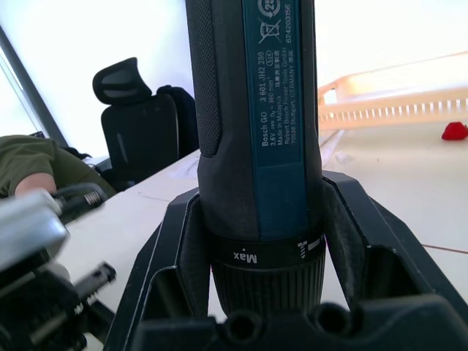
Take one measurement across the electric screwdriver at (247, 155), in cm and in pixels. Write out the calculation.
True span ≈ 3.2 cm
Edge pixels: (200, 158), (319, 152)
Span in pixels = √((319 − 200)² + (158 − 152)²) = 119 px
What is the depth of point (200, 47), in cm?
6.9
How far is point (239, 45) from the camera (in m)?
0.064
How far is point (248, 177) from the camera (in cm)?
7.1
